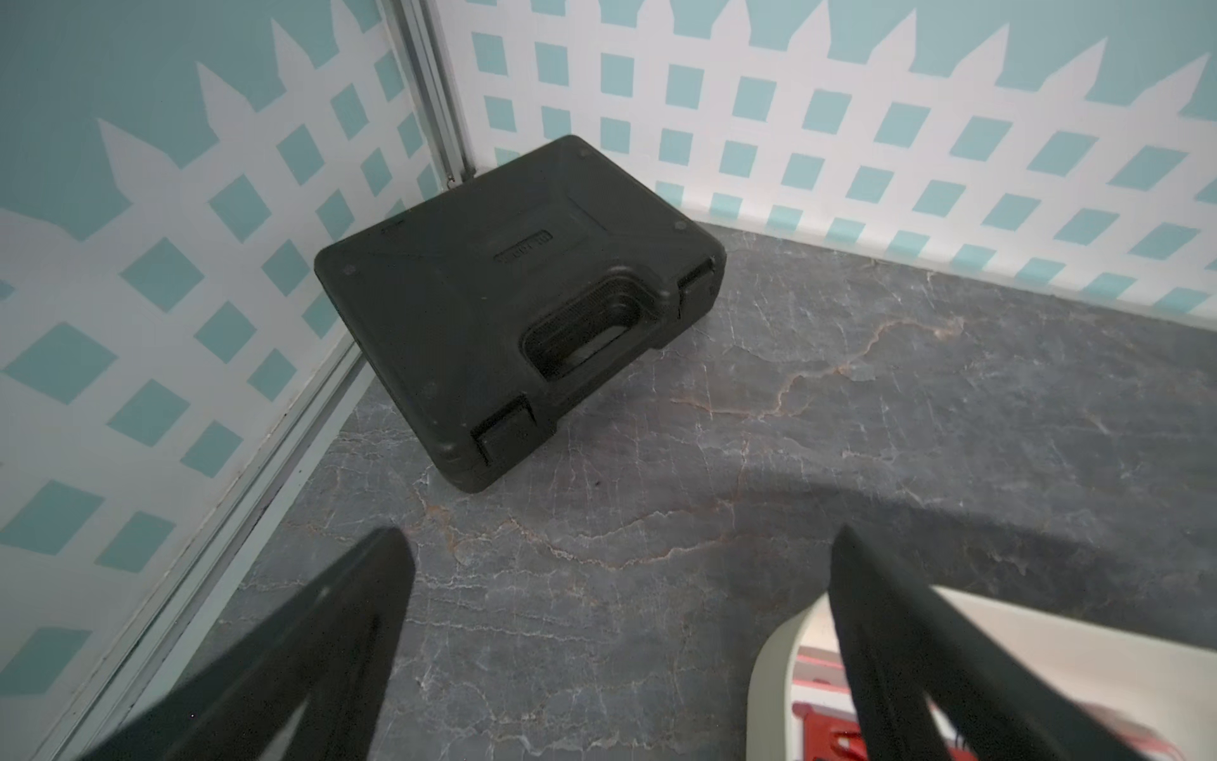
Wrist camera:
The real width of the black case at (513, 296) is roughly 23 cm.
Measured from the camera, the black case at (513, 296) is 29 cm away.
